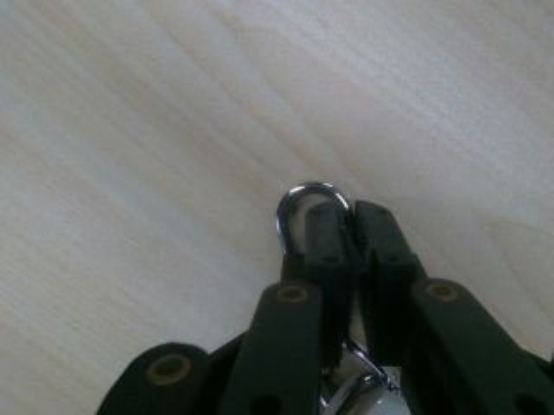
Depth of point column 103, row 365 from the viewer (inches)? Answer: It's 5.0 in away.
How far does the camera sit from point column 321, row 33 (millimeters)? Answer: That's 101 mm.
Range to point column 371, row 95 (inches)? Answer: I'd say 4.0 in.
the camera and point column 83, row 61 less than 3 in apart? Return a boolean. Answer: false
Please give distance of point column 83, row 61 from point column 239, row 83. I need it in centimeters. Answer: About 4.5 cm.
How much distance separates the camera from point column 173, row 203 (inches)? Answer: I'd say 4.5 in.
